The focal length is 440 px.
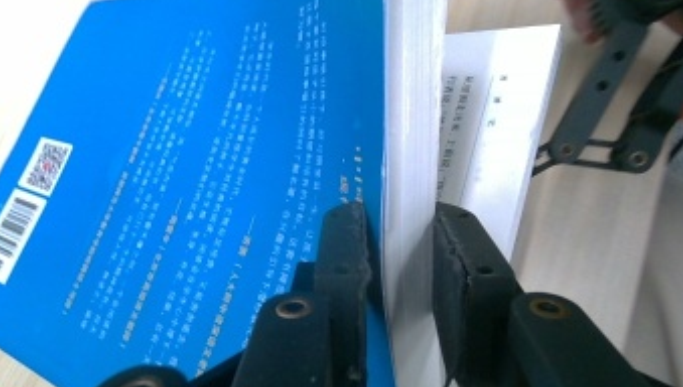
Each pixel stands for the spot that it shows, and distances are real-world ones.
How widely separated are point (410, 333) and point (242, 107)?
0.131 m

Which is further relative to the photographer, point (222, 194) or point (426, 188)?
point (222, 194)

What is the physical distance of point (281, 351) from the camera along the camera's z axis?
6.1 cm

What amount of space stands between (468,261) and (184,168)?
15.5 centimetres

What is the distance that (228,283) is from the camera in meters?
0.172

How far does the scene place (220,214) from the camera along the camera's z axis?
0.603ft

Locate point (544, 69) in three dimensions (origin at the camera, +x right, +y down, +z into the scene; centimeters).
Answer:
(6.2, -3.8, 13.3)

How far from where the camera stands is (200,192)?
0.630 ft

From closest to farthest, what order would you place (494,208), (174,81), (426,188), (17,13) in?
1. (426,188)
2. (494,208)
3. (174,81)
4. (17,13)

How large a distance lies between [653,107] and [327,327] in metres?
0.141

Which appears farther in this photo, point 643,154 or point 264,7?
point 264,7

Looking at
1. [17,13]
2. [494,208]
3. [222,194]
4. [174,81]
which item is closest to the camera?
[494,208]

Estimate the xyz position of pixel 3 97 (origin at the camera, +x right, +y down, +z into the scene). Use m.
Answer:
(-0.203, -0.057, 0.270)

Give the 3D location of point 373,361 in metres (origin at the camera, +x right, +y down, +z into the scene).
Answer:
(0.008, 0.040, 0.101)

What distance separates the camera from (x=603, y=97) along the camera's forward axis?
0.149 m

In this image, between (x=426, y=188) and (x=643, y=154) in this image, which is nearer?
(x=426, y=188)

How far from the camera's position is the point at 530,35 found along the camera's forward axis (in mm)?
141

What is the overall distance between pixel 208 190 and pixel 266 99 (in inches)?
1.82

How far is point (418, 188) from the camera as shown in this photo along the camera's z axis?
0.312 ft

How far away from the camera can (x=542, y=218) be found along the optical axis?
226mm

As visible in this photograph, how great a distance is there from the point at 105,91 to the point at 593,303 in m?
0.277

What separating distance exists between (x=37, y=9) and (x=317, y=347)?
0.326 metres

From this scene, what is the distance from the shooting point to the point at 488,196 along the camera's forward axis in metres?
0.131
